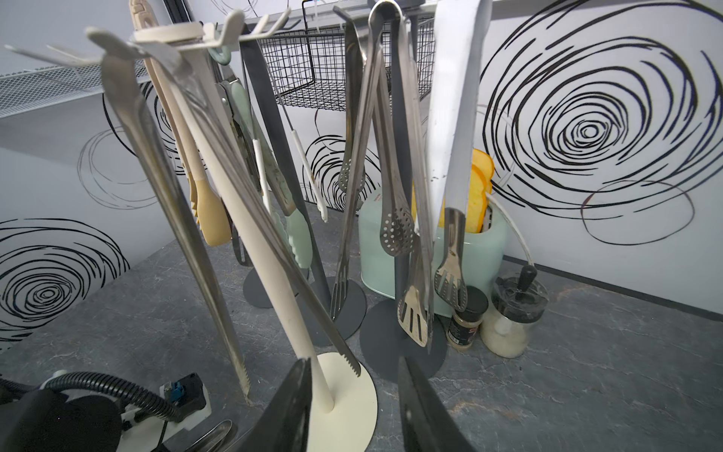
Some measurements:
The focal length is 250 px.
Q: Can you tell me whether point (53, 347) or point (637, 354) is closer to the camera? Reply in plain English.
A: Between point (53, 347) and point (637, 354), the lens is nearest to point (637, 354).
Q: What's the camera's distance to the mint toaster at pixel (481, 258)? Reply in plain English.
A: As far as I can tell, the mint toaster at pixel (481, 258) is 34.3 cm from the camera.
Q: So how much further back is point (325, 29) than point (428, 387), then? Reply in plain English.
A: The front-to-back separation from point (428, 387) back to point (325, 29) is 39.2 cm.
Q: How far is point (325, 29) to the mint toaster at pixel (481, 258)? Reply in plain English.
A: The real-world distance between point (325, 29) and the mint toaster at pixel (481, 258) is approximately 45.8 cm.
Q: Let me know the depth of point (536, 385). Reply in plain English.
A: The camera sees point (536, 385) at a depth of 34.8 cm.
Q: In this picture, how far from the camera is point (67, 322)? Reply in plain English.
A: The scene depth at point (67, 322) is 52.4 cm.
Q: How distant is point (478, 291) from point (428, 387)? Reply in plain English.
A: The straight-line distance between point (428, 387) and point (478, 291) is 31.2 cm.
